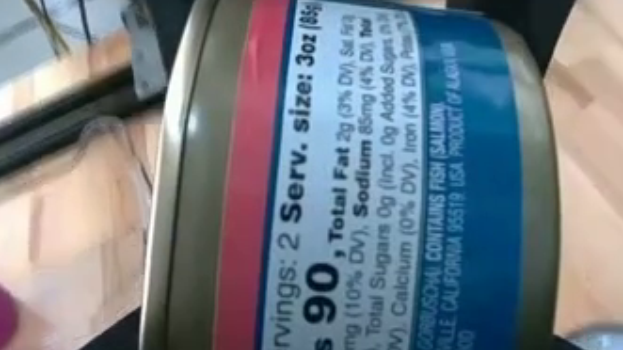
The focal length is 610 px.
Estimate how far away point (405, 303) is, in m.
0.06
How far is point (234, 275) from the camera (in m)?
0.07
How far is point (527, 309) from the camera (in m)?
0.07
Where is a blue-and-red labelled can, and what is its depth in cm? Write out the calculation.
Pixel: (351, 296)
Opposite edges: (149, 243), (556, 275)
Span in pixels = sqrt((556 - 149)^2 + (275 - 243)^2) = 408 px
Actual span ≈ 4.4 cm
Depth = focal length * actual span / span in pixels = 610 * 4.4 / 408 = 6.6 cm
